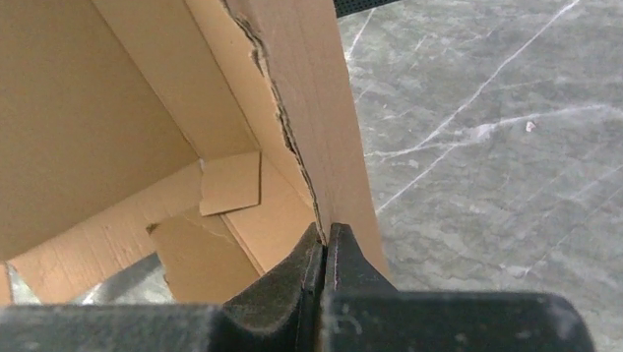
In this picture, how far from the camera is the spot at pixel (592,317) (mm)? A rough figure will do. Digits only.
224
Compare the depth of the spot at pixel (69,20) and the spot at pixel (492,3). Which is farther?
spot at pixel (492,3)
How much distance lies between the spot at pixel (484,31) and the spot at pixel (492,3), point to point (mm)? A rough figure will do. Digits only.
31
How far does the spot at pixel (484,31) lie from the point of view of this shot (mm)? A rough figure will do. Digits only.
340
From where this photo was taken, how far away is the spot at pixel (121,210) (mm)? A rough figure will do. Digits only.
381
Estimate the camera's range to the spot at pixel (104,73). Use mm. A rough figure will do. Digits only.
299
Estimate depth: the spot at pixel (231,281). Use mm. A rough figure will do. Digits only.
333
